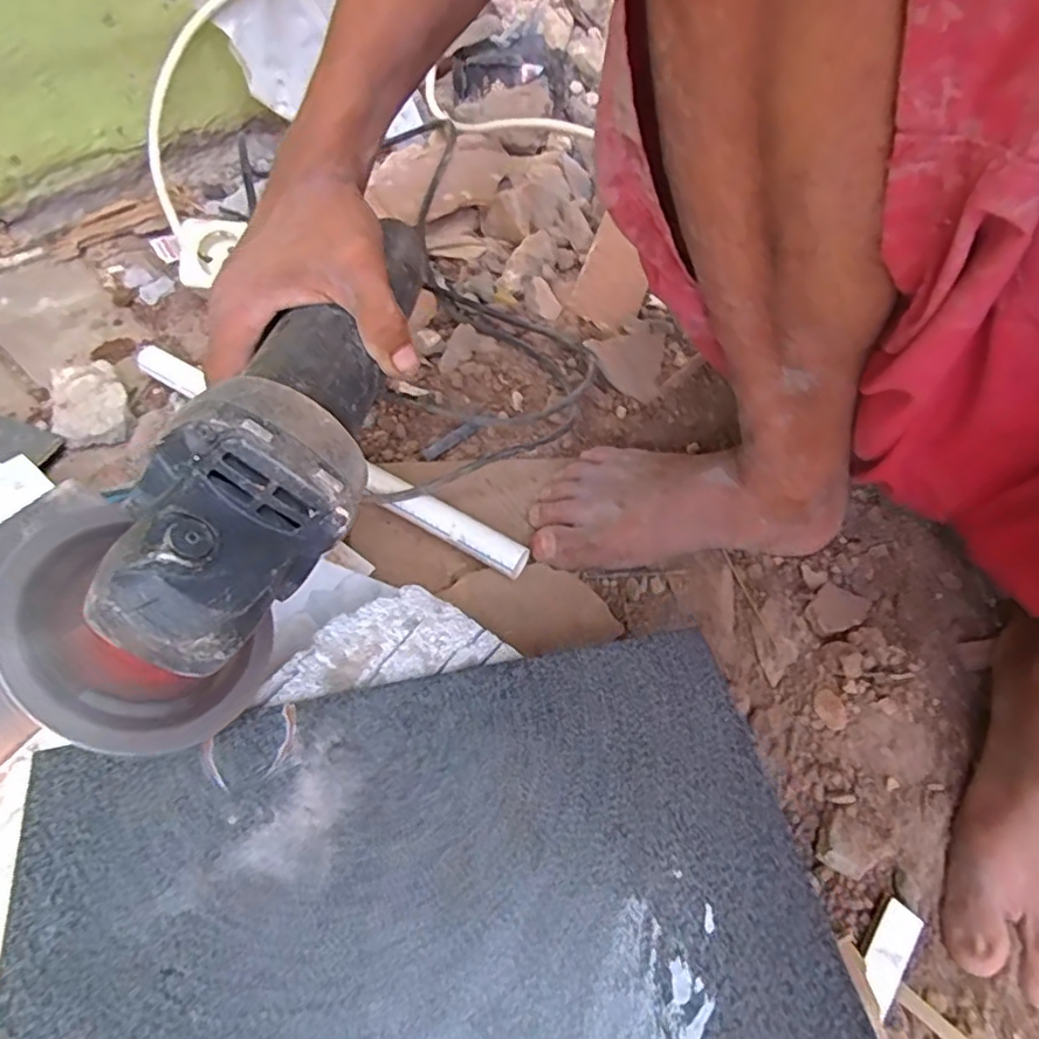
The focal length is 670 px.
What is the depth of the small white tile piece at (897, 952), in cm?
33.8
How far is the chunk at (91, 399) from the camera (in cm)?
48.4
